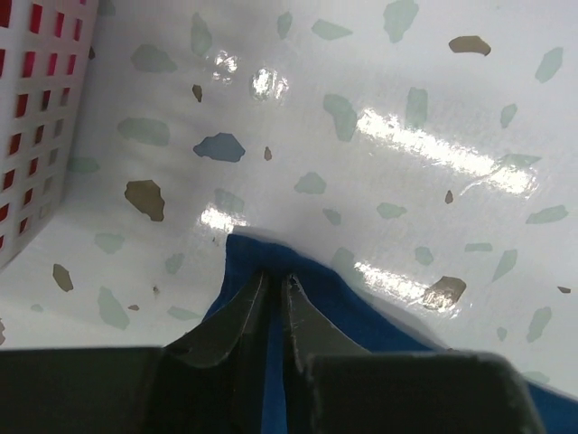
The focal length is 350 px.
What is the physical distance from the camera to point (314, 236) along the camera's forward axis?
14.6 cm

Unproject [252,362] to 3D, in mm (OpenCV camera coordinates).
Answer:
(-12, 39, 96)

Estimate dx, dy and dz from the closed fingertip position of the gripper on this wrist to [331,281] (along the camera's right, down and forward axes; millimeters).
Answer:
(24, 2, 3)

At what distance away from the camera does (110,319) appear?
16.5 cm

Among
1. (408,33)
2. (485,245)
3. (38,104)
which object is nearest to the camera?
(38,104)

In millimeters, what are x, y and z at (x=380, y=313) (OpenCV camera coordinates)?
(38, 41, 154)

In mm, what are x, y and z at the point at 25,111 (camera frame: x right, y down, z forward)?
(-70, -28, 91)

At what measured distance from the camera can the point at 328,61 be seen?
12.6 cm

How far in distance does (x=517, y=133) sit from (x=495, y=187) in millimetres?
21

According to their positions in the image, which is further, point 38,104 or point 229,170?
point 229,170

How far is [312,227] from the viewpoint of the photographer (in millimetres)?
144

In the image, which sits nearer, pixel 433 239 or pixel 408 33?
pixel 408 33

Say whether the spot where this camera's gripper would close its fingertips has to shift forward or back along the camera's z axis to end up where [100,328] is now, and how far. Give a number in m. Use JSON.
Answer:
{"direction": "forward", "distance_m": 0.018}

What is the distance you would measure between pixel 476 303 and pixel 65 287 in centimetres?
18.4

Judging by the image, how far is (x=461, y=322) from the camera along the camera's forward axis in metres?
0.153

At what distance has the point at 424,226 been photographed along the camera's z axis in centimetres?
14.1

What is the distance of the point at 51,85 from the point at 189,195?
0.059 m

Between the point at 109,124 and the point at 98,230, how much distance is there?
1.80 inches

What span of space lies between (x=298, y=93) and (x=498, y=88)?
0.234ft

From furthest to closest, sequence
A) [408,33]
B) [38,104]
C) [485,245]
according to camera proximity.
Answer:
[485,245], [408,33], [38,104]

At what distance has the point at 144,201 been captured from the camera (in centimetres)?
14.6

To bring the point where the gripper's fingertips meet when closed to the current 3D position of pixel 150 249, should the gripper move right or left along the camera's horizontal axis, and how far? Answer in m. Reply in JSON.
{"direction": "left", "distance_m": 0.055}

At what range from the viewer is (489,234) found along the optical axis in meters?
0.140

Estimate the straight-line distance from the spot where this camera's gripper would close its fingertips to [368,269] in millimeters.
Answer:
39

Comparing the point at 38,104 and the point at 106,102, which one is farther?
the point at 106,102

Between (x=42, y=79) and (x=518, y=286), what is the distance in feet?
0.598

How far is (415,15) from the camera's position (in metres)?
0.119
